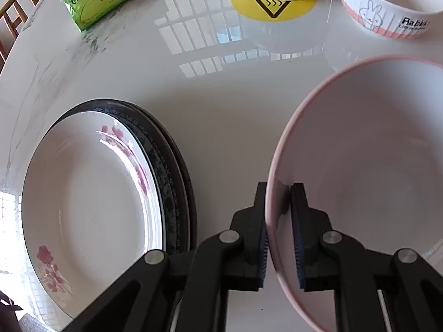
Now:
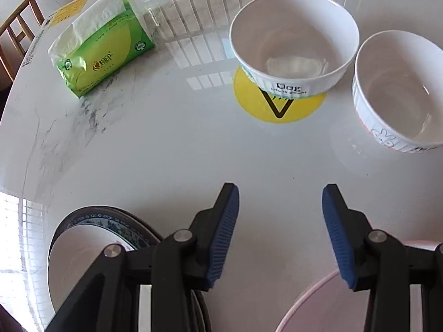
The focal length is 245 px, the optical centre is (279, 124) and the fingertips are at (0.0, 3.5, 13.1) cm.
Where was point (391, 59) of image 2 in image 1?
out of view
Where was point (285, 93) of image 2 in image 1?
out of view
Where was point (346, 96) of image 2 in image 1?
[334, 1]
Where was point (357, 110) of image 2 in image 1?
out of view
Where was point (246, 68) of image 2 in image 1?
out of view
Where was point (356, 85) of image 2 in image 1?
out of view
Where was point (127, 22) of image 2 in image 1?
out of view
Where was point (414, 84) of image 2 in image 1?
out of view
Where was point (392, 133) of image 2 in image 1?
[378, 1]
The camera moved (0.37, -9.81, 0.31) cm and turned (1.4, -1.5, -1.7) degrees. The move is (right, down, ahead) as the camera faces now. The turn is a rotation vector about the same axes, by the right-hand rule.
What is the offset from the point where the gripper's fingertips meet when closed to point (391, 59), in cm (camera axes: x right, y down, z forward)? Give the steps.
Match in image 1: out of view, so can't triangulate
Estimated depth ≈ 22.6 cm
Right of the camera ≈ 11.5 cm
Down from the camera ≈ -6.6 cm
Offset = (right, down, depth) - fingertips = (11.5, -6.6, 22.6) - (0.0, 3.5, 13.1) = (11.5, -10.1, 9.5) cm
Would closing now pinch that exact spot? no
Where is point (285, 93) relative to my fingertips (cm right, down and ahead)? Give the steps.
Match in image 1: out of view, so can't triangulate
Estimated depth ≈ 20.5 cm
Right of the camera = (x - centre x) × depth / focal length = (285 - 279) × 20.5 / 245 = 0.5 cm
Down from the camera = (y - centre y) × depth / focal length = (93 - 124) × 20.5 / 245 = -2.6 cm
Offset = (right, down, depth) - fingertips = (0.5, -2.6, 20.5) - (0.0, 3.5, 13.1) = (0.5, -6.1, 7.4) cm
Would closing now pinch that exact spot? no
